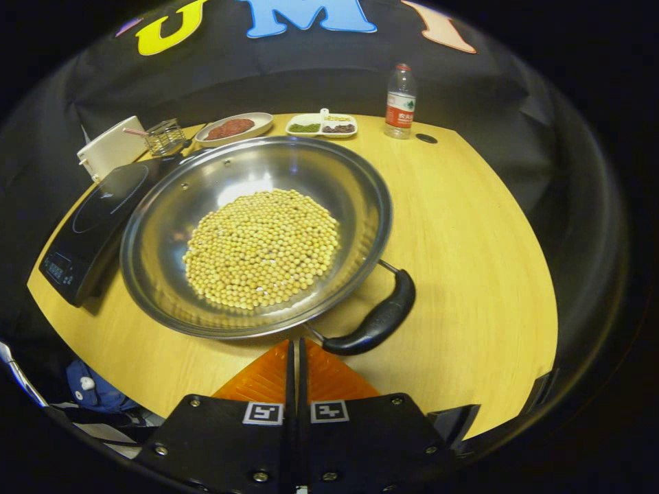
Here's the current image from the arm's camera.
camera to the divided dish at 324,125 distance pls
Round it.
I'd estimate 46 centimetres.

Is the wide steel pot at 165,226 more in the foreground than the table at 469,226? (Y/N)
Y

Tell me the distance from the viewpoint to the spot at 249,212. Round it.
The spot at 249,212 sits about 26 centimetres away.

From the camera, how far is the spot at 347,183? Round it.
The camera is 24 centimetres from the spot at 347,183.

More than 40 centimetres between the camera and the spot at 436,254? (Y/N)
N

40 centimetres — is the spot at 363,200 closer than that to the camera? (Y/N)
Y

